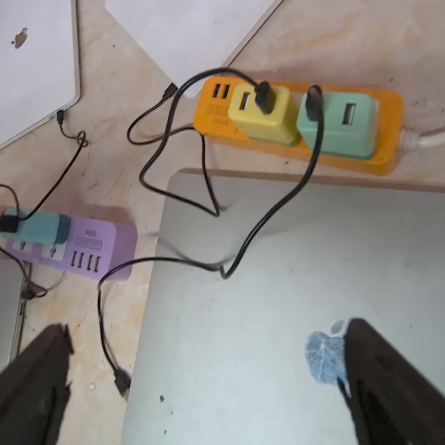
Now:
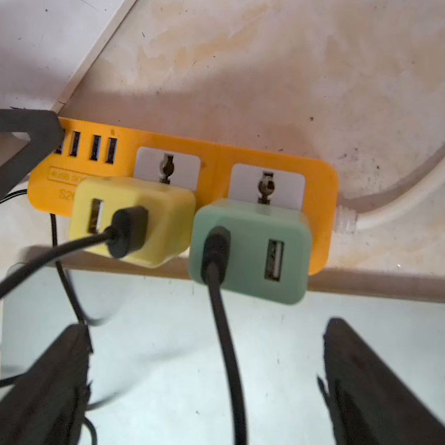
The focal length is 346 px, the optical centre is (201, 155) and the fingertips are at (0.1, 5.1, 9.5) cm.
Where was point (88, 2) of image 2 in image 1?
[241, 13]
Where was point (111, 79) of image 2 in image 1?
[249, 63]
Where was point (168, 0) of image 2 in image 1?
[292, 13]
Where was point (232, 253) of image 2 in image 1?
[323, 111]
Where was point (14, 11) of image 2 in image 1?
[194, 24]
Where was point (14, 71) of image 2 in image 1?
[190, 60]
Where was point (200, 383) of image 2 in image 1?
[295, 250]
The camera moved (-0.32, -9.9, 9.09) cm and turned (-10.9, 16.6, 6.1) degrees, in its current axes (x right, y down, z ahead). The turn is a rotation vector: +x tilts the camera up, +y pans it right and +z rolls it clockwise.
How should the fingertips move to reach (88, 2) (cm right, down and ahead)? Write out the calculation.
In image 1: (241, 13)
Lens distortion: small, but non-square pixels can throw off triangulation
Depth ≈ 20.9 cm
Right of the camera ≈ -6.8 cm
Down from the camera ≈ -8.6 cm
Offset = (right, down, depth) - fingertips = (-6.8, -8.6, 20.9) - (0.1, 5.1, 9.5) = (-6.9, -13.7, 11.4) cm
Is that point where the fingertips would close? no
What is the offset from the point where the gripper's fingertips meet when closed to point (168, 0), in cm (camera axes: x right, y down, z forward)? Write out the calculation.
In image 1: (292, 13)
Lens distortion: small, but non-square pixels can throw off triangulation
Depth ≈ 21.3 cm
Right of the camera ≈ -2.0 cm
Down from the camera ≈ -8.9 cm
Offset = (right, down, depth) - fingertips = (-2.0, -8.9, 21.3) - (0.1, 5.1, 9.5) = (-2.1, -14.0, 11.8) cm
Is that point where the fingertips would close? no
